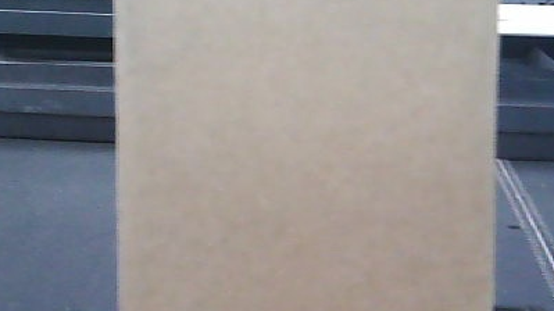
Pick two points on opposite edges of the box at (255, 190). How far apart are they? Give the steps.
Physical span ~ 5.0 cm
Opposite edges: (117, 190), (494, 190)
Span in pixels = 494 - 117 = 377 px
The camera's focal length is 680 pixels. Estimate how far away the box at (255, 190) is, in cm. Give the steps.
Depth = focal length * physical span / span in pixels = 680 * 5.0 / 377 = 9.0 cm
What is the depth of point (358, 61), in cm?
8.9
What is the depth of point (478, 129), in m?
0.090
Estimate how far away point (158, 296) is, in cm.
9.0
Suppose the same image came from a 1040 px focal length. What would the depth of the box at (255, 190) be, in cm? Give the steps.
Depth = focal length * physical span / span in pixels = 1040 * 5.0 / 377 = 13.8 cm
